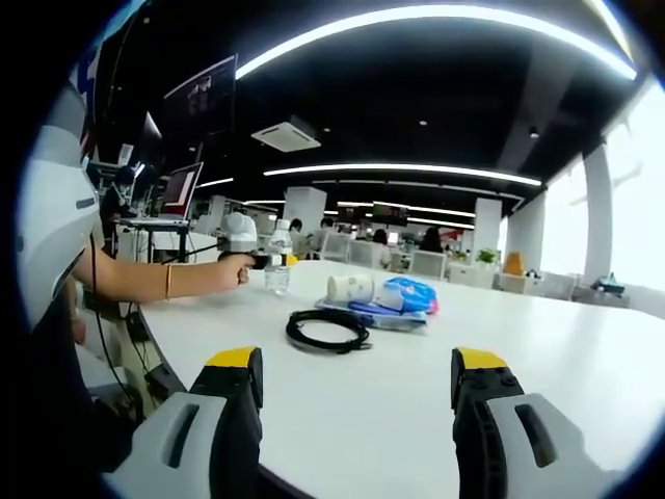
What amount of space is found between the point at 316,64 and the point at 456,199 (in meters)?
4.60

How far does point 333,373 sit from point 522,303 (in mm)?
926

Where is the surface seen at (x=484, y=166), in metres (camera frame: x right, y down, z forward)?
(2.951, -1.870, 3.901)

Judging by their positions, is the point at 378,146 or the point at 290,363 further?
the point at 378,146

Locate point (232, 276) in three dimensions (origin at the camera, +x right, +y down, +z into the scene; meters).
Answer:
(-0.218, 0.044, 0.368)

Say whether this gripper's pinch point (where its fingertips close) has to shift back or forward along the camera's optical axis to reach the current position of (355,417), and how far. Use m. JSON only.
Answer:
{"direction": "forward", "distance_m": 0.030}

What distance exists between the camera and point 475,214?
16.354ft

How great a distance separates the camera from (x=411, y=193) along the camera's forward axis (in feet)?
17.86

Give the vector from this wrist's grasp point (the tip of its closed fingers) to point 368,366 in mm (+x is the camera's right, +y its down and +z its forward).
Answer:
(13, 89, 126)

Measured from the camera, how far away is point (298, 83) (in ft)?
7.90

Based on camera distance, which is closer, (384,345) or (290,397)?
(290,397)

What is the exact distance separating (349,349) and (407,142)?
4.34m

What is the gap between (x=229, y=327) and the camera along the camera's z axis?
285 millimetres

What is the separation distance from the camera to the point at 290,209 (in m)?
5.50

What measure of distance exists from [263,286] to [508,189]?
608.8cm

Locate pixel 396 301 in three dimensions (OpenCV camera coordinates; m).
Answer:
(0.101, 0.106, 0.458)

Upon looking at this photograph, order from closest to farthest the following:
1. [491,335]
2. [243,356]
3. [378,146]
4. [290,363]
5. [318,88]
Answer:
[243,356] → [290,363] → [491,335] → [318,88] → [378,146]

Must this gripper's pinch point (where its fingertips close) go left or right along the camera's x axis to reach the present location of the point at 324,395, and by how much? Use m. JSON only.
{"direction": "left", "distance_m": 0.036}

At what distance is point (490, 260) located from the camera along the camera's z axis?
390.1 cm

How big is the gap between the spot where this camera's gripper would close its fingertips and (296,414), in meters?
0.11

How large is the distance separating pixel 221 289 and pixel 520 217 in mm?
6485

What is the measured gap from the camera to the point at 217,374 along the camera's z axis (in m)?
0.07

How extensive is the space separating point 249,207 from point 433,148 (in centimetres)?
479.3

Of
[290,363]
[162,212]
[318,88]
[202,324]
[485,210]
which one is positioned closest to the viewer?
[290,363]

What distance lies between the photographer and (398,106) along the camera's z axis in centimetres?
277.5

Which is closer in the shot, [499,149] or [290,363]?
[290,363]

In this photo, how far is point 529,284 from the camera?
2653 millimetres
